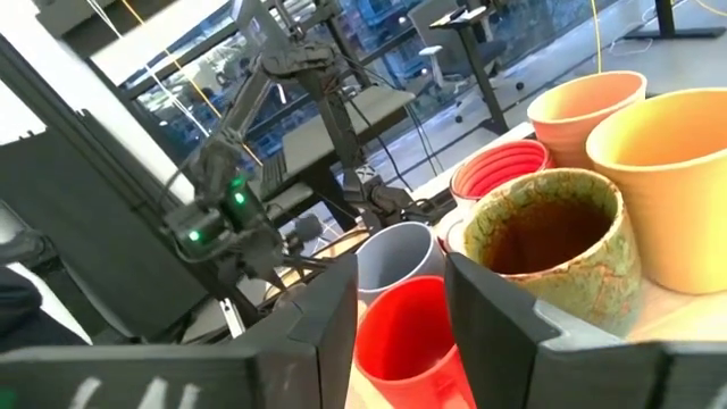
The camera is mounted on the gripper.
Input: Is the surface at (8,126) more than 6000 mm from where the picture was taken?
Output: no
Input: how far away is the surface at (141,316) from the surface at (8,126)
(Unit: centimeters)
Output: 189.3 cm
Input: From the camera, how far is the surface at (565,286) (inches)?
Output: 7.8 in
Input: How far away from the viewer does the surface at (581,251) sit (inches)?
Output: 10.5 in
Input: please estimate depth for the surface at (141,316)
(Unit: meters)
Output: 2.874 m
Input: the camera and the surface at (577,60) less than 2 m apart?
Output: no
